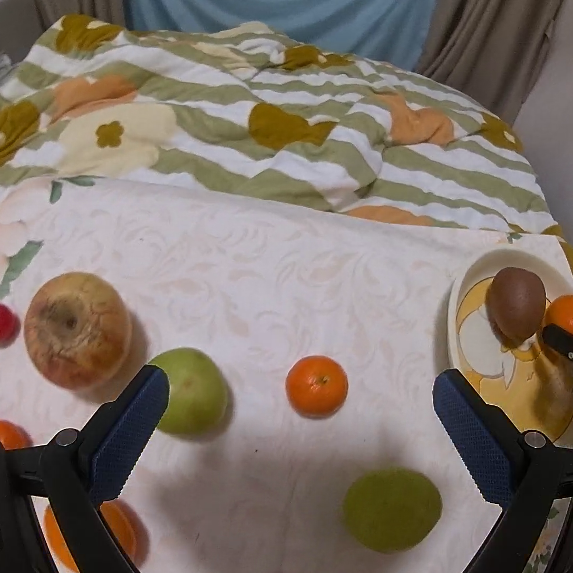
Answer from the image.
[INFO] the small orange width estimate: 0.037 m
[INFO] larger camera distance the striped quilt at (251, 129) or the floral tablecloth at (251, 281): the striped quilt
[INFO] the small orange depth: 0.176 m
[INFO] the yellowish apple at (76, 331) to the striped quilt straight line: 0.551 m
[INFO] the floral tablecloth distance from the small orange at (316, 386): 0.096 m
